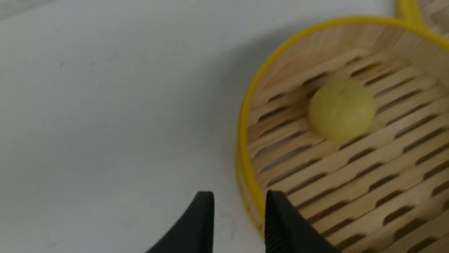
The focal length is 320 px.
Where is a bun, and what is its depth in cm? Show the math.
Position in the image: (342, 109)
Edge pixels: (316, 91), (368, 129)
Size in pixels = sqrt((368 - 316)^2 + (129 - 91)^2) = 64 px
Physical size ≈ 5.6 cm
Distance = focal length * physical size / size in pixels = 320 * 5.6 / 64 = 28.0 cm
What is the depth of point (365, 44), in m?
0.328
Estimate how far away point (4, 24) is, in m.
0.405
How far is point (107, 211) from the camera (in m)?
0.303
